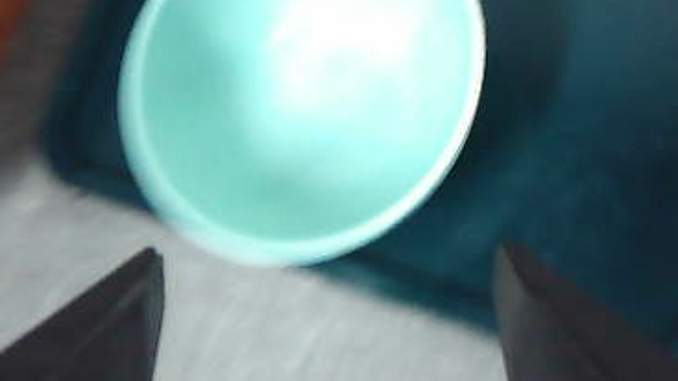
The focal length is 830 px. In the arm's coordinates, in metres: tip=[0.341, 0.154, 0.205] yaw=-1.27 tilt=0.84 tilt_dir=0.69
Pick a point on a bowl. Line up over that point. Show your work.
Bowl: pixel (300, 71)
Going straight down, the gripper lands at: (527, 355)
Error right in the image: about -0.076 m
Error up in the image: about 0.104 m
Image right, in the arm's axes = (cos(yaw), sin(yaw)) = (cos(-1.27), sin(-1.27)) = (0.296, -0.955)
Image up, in the arm's axes = (-sin(yaw), cos(yaw)) = (0.955, 0.296)
Move = error right * image right + error up * image up = -0.076 * (0.296, -0.955) + 0.104 * (0.955, 0.296) = (0.077, 0.103) m
Goal = tip + move = (0.341, 0.154) + (0.077, 0.103) = (0.418, 0.257) m
Length of the move = sqrt(0.077^2 + 0.103^2) = 0.129 m
Lined up already (within 0.02 m)? 0.129 >= 0.02, so no
